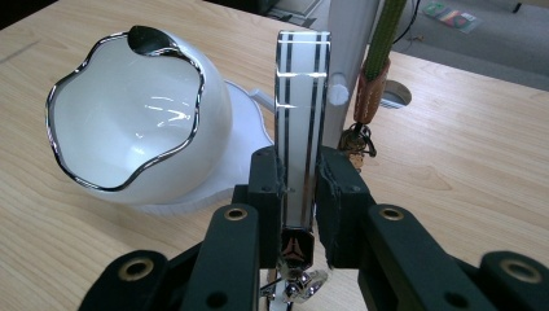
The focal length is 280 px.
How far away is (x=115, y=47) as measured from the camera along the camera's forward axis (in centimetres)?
21.8

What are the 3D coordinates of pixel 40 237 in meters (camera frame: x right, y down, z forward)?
(-0.196, 0.069, 0.235)

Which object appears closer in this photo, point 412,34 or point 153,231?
point 153,231

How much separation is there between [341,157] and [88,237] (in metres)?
0.234

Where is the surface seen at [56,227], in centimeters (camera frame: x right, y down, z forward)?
(-18.7, 6.1, 24.0)

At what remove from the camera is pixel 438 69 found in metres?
0.351

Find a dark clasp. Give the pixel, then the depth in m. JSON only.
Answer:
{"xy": [356, 138], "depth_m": 0.183}

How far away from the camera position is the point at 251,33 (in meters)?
0.405

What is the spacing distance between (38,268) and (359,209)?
0.868 ft

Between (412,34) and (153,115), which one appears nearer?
(153,115)

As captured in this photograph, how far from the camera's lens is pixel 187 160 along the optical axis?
182 millimetres

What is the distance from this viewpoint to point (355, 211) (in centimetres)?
7.8

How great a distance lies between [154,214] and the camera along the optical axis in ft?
0.804

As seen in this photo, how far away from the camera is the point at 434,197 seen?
0.250 meters

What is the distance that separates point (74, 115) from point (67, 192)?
0.081 metres

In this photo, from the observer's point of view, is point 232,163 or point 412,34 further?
point 412,34

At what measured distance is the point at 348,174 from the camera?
0.087 meters

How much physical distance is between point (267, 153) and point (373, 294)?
0.053m
